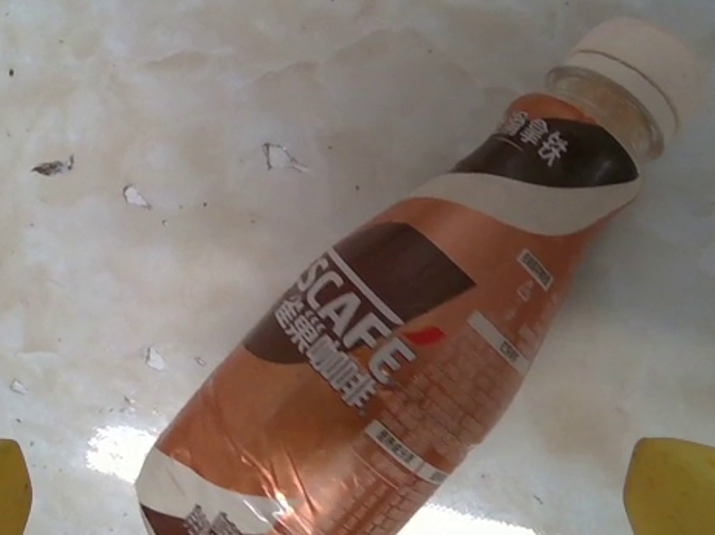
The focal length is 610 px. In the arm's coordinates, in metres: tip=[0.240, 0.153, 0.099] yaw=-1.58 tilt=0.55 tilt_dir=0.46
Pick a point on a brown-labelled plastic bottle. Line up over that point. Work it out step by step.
Brown-labelled plastic bottle: at (400, 356)
Where the gripper would land: (351, 439)
Error right in the picture ≈ 0.008 m
Error up in the picture ≈ 0.015 m
Picture right, in the arm's axes = (cos(yaw), sin(yaw)) = (cos(-1.58), sin(-1.58)) = (-0.009, -1.000)
Picture up, in the arm's axes = (-sin(yaw), cos(yaw)) = (1.000, -0.009)
Move = error right * picture right + error up * picture up = 0.008 * (-0.009, -1.000) + 0.015 * (1.000, -0.009) = (0.015, -0.008) m
Target = tip + move = (0.240, 0.153) + (0.015, -0.008) = (0.255, 0.145) m
Length of the move = sqrt(0.015^2 + (-0.008)^2) = 0.017 m
Lined up before moving (within 0.02 m)? 0.017 < 0.02, so yes
